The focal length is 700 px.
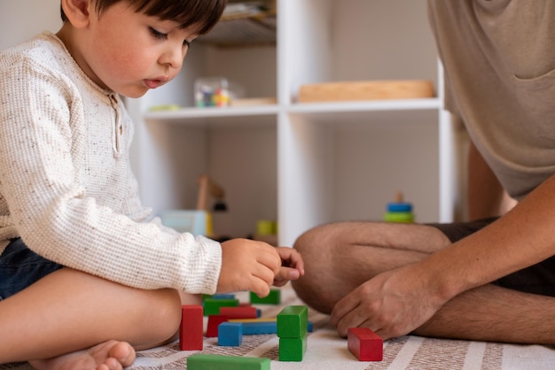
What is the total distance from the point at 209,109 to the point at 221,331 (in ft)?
3.23

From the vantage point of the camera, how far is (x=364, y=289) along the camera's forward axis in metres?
1.01

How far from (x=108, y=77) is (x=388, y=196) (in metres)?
1.35

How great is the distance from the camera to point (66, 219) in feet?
2.62

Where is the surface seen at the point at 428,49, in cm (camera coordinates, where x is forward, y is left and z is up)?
(210, -45, 41)

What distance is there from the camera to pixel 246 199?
7.55ft

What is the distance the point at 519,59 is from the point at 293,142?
2.58 feet

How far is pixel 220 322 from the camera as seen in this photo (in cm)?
109

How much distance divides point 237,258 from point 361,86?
990mm

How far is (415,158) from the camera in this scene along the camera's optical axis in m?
2.14

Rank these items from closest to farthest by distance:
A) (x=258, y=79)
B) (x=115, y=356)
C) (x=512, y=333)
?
(x=115, y=356) < (x=512, y=333) < (x=258, y=79)

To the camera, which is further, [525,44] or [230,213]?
[230,213]

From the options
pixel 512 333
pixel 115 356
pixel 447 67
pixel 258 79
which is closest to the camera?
pixel 115 356

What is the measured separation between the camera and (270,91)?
7.48ft

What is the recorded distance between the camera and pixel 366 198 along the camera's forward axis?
2.19m

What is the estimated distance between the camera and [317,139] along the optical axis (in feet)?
6.70

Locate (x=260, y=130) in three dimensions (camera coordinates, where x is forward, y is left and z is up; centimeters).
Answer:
(226, 6, 18)

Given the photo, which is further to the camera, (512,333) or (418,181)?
(418,181)

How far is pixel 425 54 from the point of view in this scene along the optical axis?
6.91ft

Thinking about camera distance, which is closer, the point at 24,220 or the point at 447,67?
the point at 24,220

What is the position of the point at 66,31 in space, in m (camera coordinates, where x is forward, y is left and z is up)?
(1.00, 0.30, 0.22)

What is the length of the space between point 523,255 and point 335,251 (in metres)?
0.32

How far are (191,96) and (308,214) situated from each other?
58 centimetres
